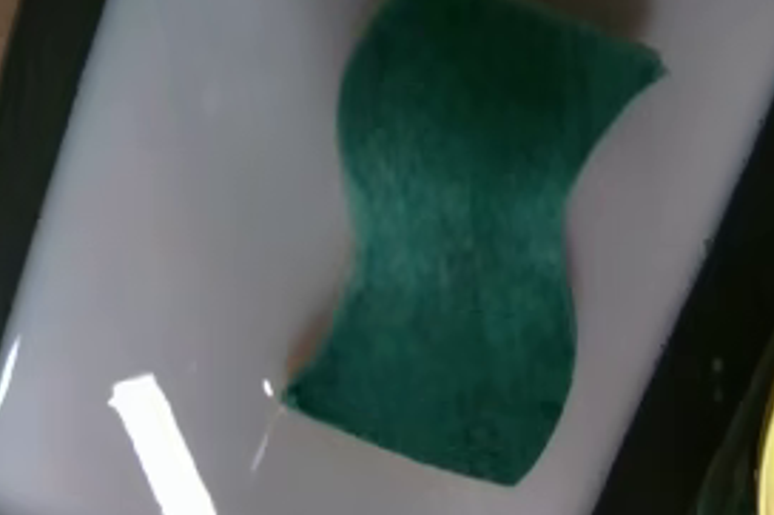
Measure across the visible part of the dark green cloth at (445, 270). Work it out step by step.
Actual size ≈ 11.0 cm
Opposite edges: (393, 448), (524, 3)
Size in the image = √((524 - 393)² + (448 - 3)²) = 464 px
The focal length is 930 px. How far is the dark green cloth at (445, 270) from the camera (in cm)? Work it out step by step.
Depth = focal length × actual size / size in the image = 930 × 11.0 / 464 = 22.0 cm
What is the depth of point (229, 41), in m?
0.236
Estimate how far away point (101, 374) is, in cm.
25.3
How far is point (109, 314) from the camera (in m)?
0.250
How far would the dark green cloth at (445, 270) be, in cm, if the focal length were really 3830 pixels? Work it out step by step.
Depth = focal length × actual size / size in the image = 3830 × 11.0 / 464 = 90.8 cm
